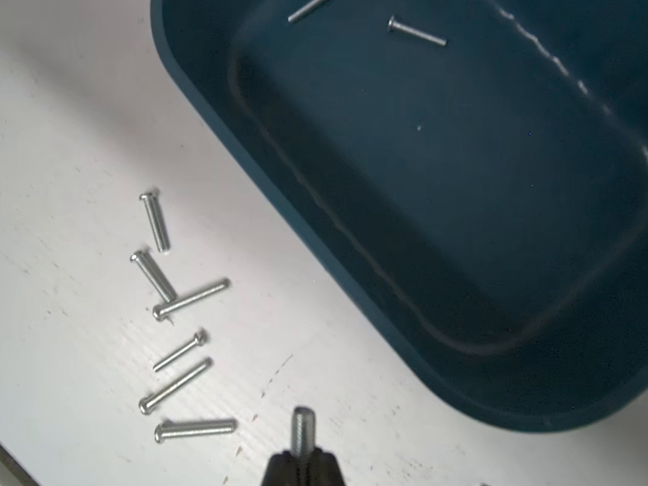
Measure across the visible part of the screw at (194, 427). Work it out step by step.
Physical size ≈ 4.5 cm
Edge pixels: (154, 433), (236, 421)
Size in the image = √((236 - 154)² + (433 - 421)²) = 83 px
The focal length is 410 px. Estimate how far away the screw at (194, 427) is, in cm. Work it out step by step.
Distance = focal length · physical size / size in the image = 410 · 4.5 / 83 = 22.2 cm
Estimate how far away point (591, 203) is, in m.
0.199
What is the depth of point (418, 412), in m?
0.205
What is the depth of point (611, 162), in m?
0.200
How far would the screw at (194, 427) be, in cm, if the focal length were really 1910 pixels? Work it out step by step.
Distance = focal length · physical size / size in the image = 1910 · 4.5 / 83 = 103.6 cm
